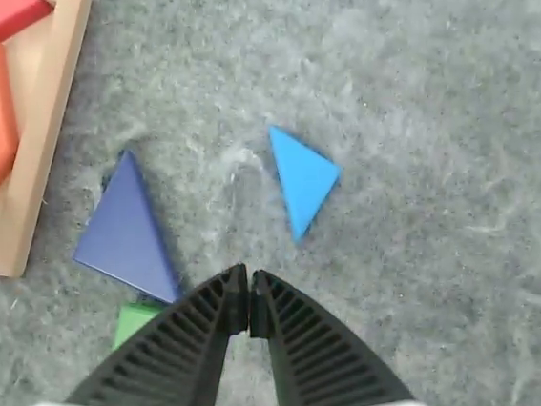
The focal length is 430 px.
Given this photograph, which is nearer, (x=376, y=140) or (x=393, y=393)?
(x=393, y=393)

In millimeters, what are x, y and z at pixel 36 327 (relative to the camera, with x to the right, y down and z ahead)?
(-94, 50, 175)

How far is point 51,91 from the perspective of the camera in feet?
0.578

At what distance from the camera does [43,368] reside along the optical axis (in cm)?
17.4

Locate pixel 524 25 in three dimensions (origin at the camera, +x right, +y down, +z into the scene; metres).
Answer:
(0.113, -0.079, 0.190)

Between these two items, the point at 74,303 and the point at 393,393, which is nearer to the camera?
the point at 393,393

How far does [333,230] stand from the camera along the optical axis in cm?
18.1

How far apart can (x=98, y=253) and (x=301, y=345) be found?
0.342ft

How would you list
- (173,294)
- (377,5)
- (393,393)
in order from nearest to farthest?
1. (393,393)
2. (173,294)
3. (377,5)

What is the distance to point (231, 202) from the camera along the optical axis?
180 mm

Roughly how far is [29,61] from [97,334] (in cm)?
11.6

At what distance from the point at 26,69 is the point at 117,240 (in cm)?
8.2

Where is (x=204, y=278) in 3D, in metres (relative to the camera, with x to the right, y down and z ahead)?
(-0.027, 0.031, 0.178)

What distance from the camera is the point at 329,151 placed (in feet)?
0.602

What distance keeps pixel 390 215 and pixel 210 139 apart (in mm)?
83

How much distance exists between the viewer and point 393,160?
18.4cm

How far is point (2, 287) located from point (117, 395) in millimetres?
126

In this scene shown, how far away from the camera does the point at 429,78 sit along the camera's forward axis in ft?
0.615

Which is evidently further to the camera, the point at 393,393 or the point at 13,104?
the point at 13,104

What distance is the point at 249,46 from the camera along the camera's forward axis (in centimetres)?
18.8

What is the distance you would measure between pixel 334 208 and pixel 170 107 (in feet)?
0.268

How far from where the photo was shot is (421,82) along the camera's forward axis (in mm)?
187

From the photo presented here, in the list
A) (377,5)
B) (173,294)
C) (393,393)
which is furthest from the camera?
(377,5)
